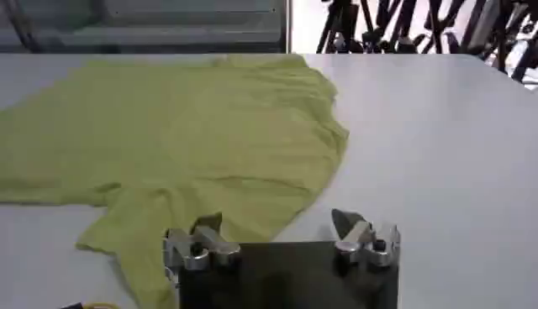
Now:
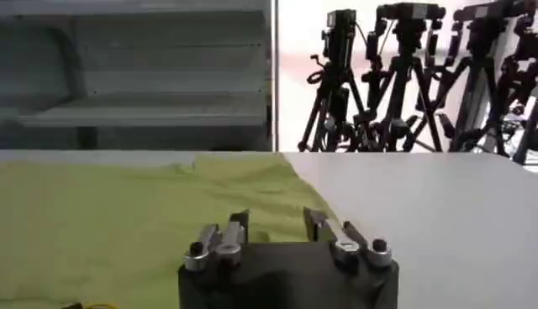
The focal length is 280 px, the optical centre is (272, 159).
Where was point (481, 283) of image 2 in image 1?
[414, 117]
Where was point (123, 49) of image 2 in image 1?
out of view
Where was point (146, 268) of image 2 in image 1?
[212, 110]
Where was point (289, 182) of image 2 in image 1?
[300, 71]
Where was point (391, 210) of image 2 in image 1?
[371, 86]
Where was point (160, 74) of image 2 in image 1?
out of view
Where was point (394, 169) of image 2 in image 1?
[381, 64]
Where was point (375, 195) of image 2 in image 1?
[362, 79]
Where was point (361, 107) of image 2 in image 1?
[370, 26]
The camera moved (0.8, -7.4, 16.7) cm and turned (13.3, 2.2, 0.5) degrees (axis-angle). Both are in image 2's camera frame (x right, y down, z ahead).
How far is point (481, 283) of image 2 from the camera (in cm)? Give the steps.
Same point in image 1: (414, 117)
Lens distortion: small
Without the rotation = (414, 117) rotated by (-13.3, -2.2, -0.5) degrees = (400, 181)
Parallax in y = 181 − 283 = -102 px
Pixels from centre = 181 − 159 = 22 px
Depth = (focal length × move down − pixels from centre × move ahead) ÷ parallax = (280 × (-7.4) − 22 × 16.7) ÷ (-102) = (-2072 − 367.4) ÷ (-102) = -2439.4 ÷ (-102) = 23.9 cm
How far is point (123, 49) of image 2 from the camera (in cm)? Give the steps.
Same point in image 1: out of view, so can't triangulate
Estimated depth ≈ 123.8 cm
